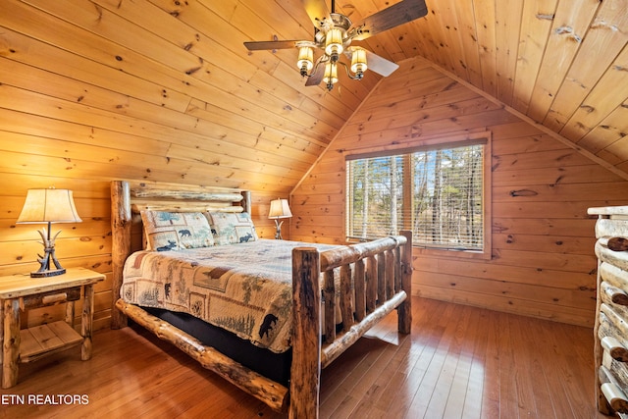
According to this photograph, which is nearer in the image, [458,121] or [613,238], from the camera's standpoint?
[613,238]

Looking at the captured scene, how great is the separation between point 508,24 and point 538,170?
1.75 metres

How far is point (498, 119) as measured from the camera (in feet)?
9.31

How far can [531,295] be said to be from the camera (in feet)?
8.80

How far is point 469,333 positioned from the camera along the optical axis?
2338mm

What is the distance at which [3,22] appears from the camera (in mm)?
1376

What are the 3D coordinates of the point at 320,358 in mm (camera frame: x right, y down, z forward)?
(31, 737, 1317)

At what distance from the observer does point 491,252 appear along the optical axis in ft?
9.42

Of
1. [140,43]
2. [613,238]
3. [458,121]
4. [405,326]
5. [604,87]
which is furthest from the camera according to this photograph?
[458,121]

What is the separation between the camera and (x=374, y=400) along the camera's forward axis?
5.00 ft

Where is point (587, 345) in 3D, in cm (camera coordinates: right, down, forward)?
(217, 108, 212)

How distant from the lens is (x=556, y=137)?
256 centimetres

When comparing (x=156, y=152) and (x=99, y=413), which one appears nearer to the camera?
(x=99, y=413)

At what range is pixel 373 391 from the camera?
161 cm

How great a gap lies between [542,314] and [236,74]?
12.1ft

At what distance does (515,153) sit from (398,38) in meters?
1.70

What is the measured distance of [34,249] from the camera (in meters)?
2.13

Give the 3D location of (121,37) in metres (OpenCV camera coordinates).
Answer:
(-1.22, -1.09, 1.69)

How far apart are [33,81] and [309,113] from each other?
2.35 metres

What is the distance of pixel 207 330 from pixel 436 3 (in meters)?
2.65

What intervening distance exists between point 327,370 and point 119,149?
2.47 metres

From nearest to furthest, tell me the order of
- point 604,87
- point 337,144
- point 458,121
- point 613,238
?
point 613,238 → point 604,87 → point 458,121 → point 337,144

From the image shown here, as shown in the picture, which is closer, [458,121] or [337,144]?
[458,121]
